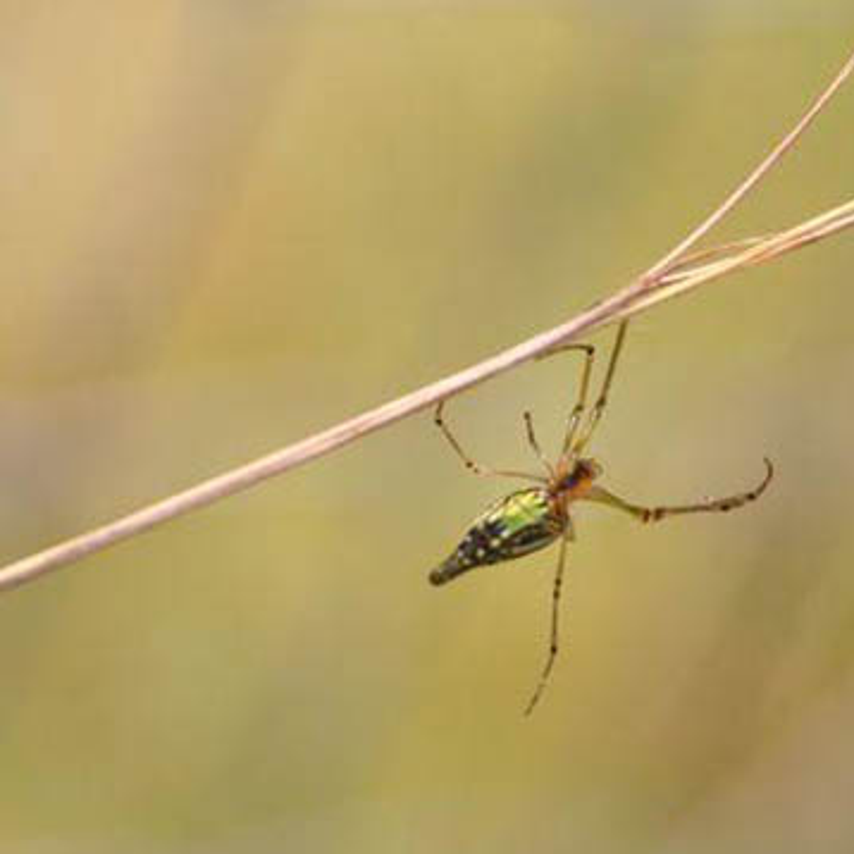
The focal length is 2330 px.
(1) Checking: how far is the green spider seen at (554,499) from my camera right now?
(A) 13.9 centimetres
(B) 6.8 centimetres
(C) 9.7 centimetres
Solution: A
(2) What would you say the width of the green spider seen at (554,499) is?
(A) 2.7 centimetres
(B) 1.4 centimetres
Solution: B
